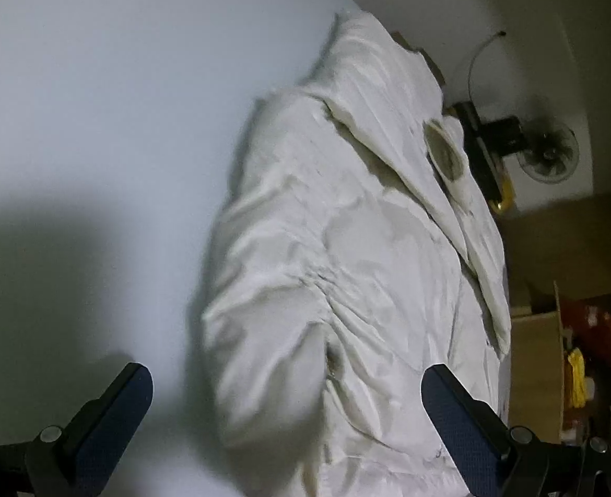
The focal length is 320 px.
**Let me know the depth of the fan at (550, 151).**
1514 millimeters

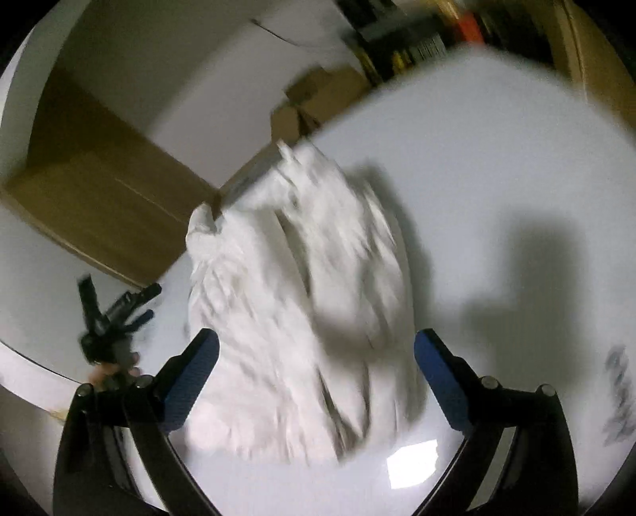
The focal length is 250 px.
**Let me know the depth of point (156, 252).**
1125 millimeters

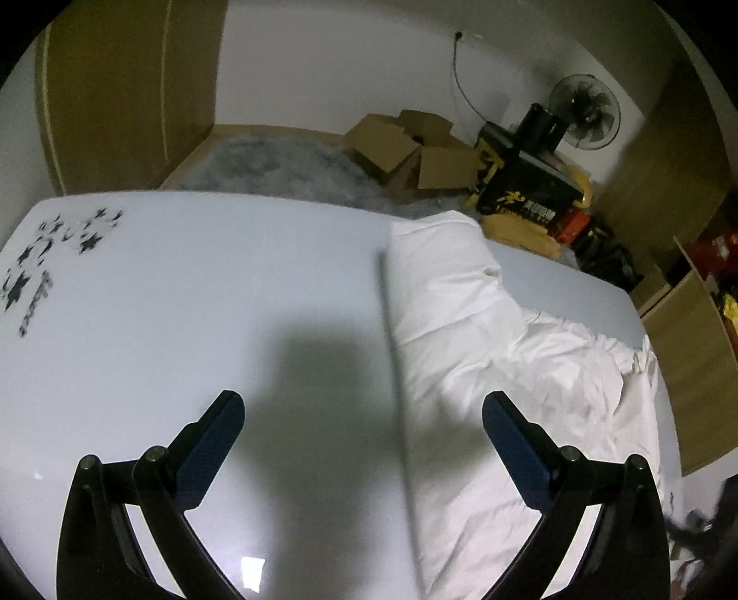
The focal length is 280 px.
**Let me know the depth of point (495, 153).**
1151 millimeters

